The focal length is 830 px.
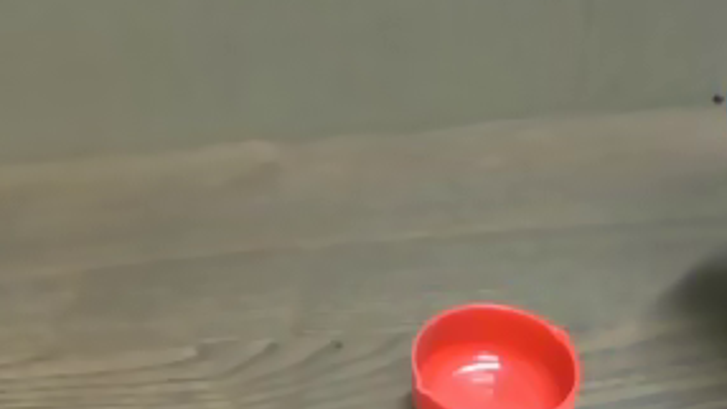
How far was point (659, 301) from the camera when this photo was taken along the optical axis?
411 mm

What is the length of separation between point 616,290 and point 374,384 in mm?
135

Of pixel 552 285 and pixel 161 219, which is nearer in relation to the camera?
pixel 552 285

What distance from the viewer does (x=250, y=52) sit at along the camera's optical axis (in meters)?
0.586

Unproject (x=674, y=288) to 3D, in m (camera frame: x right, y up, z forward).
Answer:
(0.148, -0.041, 0.421)

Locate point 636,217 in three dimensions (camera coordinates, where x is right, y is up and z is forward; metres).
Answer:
(0.149, -0.008, 0.483)

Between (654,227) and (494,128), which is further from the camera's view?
(494,128)

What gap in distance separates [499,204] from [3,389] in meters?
0.296

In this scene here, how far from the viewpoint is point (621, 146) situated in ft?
1.849

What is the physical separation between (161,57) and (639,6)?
328mm

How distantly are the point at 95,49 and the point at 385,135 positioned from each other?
21.6 centimetres

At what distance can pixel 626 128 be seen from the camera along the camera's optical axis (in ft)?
1.927

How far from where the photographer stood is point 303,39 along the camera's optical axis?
0.584m

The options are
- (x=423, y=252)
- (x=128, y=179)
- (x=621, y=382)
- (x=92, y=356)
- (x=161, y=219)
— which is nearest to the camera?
(x=621, y=382)

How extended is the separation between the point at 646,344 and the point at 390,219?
0.546 feet

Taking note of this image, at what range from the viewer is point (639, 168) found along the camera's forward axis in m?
0.533

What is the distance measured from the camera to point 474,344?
1.172 ft

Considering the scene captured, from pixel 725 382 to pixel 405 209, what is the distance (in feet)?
0.672

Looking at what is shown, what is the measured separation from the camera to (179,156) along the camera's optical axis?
0.598 m

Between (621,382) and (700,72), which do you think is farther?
(700,72)

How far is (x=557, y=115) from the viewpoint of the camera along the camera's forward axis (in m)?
0.614

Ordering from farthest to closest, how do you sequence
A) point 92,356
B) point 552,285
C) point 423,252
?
1. point 423,252
2. point 552,285
3. point 92,356

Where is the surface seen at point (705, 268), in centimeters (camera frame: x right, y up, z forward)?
(16.8, -3.3, 43.5)
